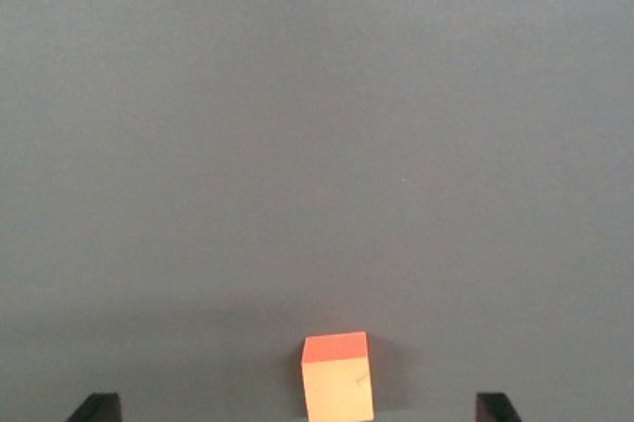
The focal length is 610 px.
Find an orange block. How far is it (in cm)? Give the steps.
Pixel: (334, 358)
Edges: (304, 382), (369, 375)
Span in pixels = √((369 − 304)² + (382 − 375)²) = 65 px
Physical span ≈ 6.0 cm
Depth = focal length × physical span / span in pixels = 610 × 6.0 / 65 = 56.3 cm
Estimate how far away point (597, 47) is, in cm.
54.3
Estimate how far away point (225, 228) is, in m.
0.583
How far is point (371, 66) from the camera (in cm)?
55.3
